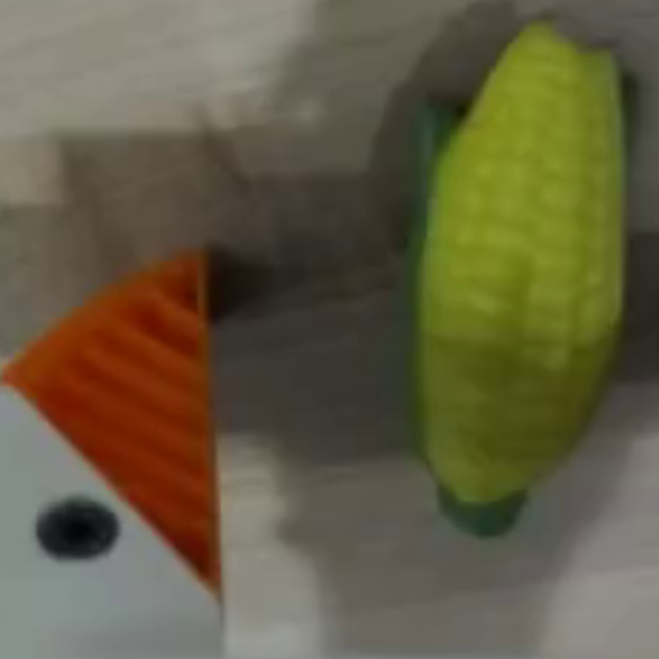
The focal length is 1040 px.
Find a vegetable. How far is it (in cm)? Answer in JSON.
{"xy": [522, 267], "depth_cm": 16.6}
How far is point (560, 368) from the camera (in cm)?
17.1
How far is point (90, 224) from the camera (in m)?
0.191
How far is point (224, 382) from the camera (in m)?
0.208
